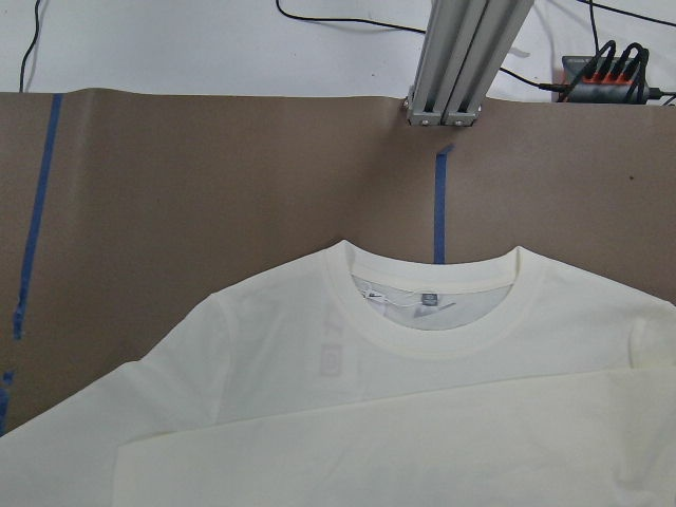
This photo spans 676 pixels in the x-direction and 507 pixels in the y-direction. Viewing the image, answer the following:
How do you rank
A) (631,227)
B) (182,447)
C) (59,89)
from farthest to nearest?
1. (59,89)
2. (631,227)
3. (182,447)

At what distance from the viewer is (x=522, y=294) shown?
0.454 meters

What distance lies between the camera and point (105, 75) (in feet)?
2.065

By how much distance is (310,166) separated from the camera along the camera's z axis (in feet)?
1.597

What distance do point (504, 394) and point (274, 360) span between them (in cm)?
20.9

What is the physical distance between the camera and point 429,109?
0.464 meters

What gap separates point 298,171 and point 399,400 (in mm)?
238

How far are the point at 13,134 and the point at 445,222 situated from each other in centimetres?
45.0

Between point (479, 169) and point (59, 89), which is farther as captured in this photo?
point (59, 89)

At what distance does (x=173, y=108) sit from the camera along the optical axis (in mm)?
503

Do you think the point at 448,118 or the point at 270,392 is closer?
the point at 270,392

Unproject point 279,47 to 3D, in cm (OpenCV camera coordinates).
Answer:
(-7.8, -26.6, 63.3)

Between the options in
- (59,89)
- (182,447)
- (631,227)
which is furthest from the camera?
(59,89)

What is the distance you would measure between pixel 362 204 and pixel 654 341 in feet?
0.965

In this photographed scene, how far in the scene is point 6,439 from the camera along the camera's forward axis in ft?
1.435

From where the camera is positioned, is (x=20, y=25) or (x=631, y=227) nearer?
(x=631, y=227)

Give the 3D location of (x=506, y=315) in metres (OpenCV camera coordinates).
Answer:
(0.154, 0.058, 0.450)

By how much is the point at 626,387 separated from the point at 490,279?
0.493 feet

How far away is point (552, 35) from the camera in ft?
2.049

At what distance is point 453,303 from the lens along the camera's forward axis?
0.454 meters

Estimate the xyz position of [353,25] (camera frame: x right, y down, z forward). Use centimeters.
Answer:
(1.8, -29.6, 63.9)

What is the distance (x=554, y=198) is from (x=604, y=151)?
7.2cm

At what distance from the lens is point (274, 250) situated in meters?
0.470
